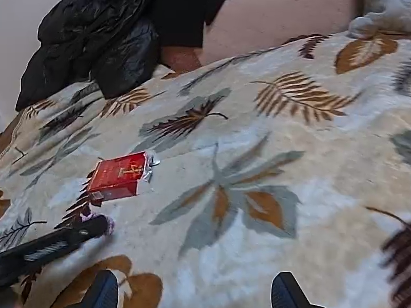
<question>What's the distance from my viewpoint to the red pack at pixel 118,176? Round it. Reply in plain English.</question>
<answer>From the lens, the red pack at pixel 118,176 is about 38cm away.</answer>
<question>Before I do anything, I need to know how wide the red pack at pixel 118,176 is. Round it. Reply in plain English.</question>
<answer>The red pack at pixel 118,176 is approximately 8cm in width.</answer>
